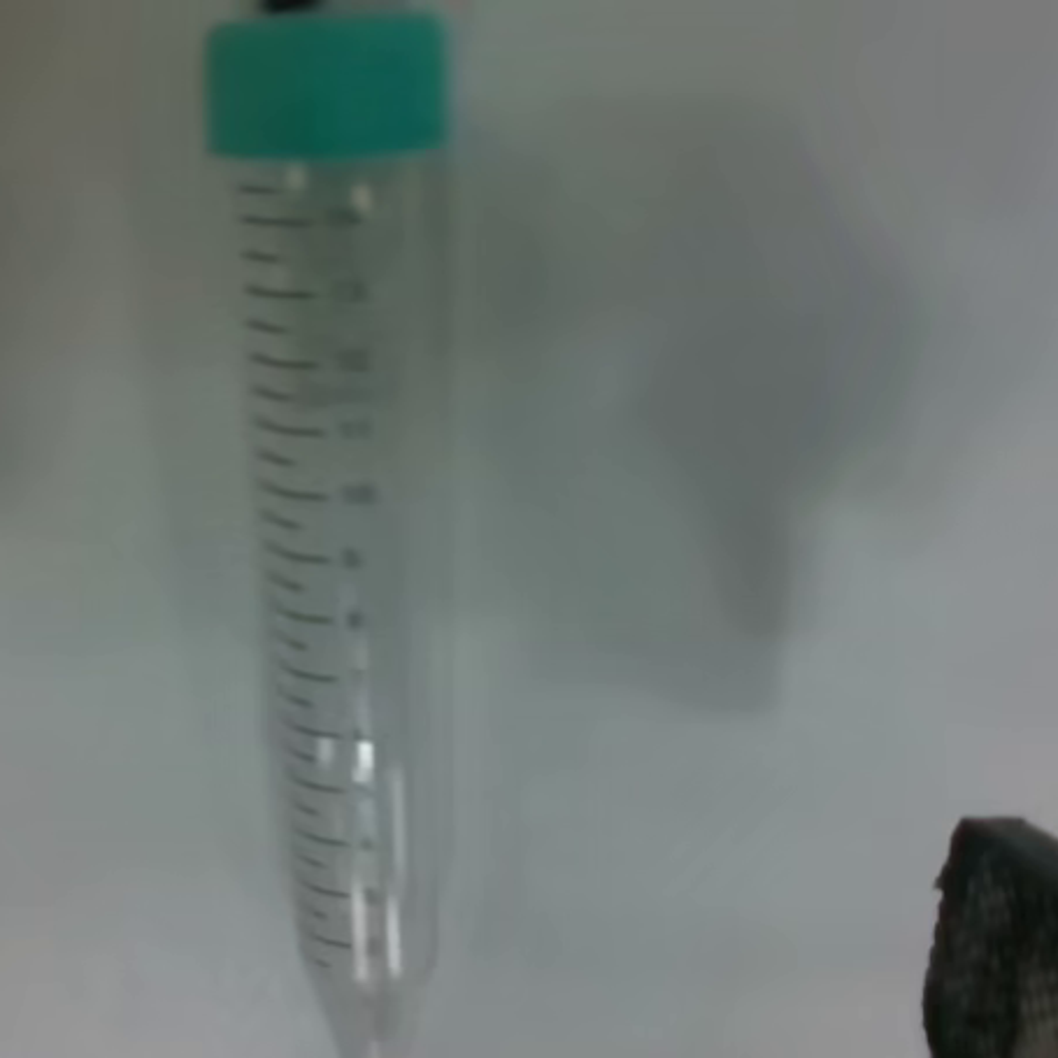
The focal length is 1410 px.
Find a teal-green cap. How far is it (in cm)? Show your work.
Pixel: (301, 87)
Edges: (205, 89), (447, 84)
Size in pixels = √((447 - 205)² + (89 - 84)²) = 242 px
True size ≈ 2.3 cm
Distance from the camera = focal length × true size / size in pixels = 1410 × 2.3 / 242 = 13.4 cm
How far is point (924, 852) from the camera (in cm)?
16.4
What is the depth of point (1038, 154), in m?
0.138
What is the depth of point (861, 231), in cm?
14.1
